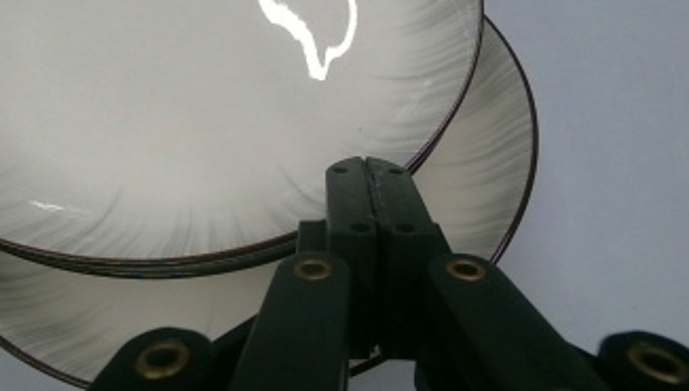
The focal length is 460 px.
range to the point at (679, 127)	18 cm
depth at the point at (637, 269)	15 cm
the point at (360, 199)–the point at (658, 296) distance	11 cm
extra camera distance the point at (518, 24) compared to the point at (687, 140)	3 cm
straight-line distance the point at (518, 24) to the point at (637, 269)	12 cm
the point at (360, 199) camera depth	9 cm
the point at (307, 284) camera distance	7 cm
